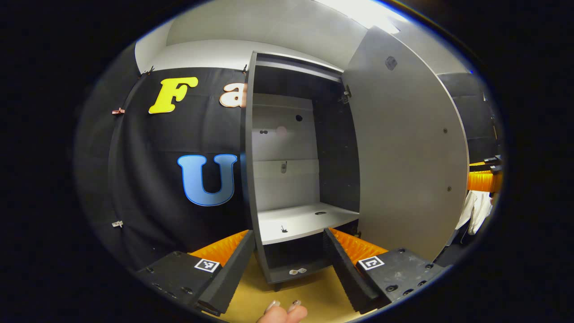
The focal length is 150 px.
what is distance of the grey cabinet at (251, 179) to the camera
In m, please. about 0.287 m
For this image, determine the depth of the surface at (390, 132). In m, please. about 0.312 m
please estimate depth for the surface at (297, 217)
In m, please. about 0.489 m
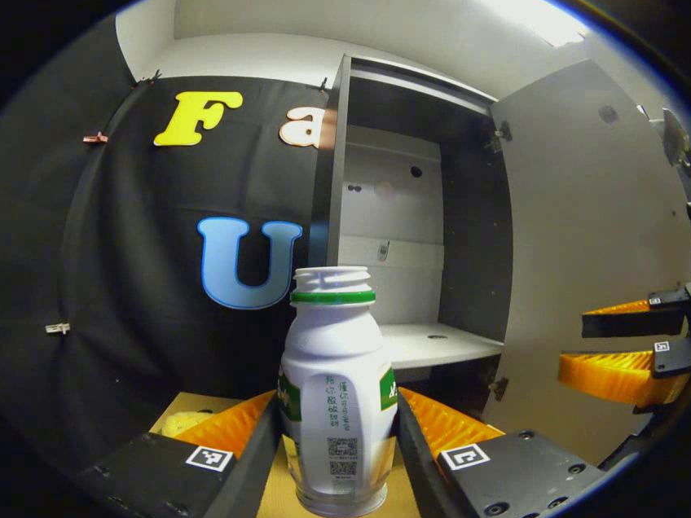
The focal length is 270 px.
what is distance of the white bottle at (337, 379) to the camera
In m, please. about 0.096 m
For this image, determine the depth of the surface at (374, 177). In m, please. about 0.675 m
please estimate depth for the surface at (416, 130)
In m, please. about 0.647 m
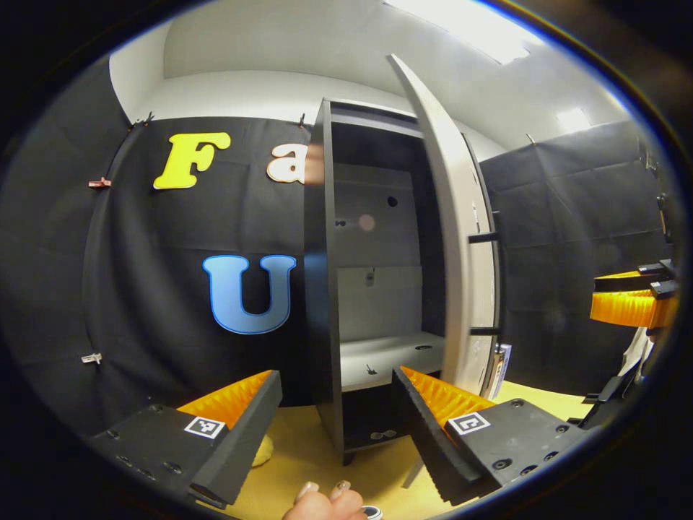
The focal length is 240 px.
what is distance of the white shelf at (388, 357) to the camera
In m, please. about 0.485 m
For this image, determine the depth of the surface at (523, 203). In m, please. about 0.976 m
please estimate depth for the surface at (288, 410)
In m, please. about 0.674 m
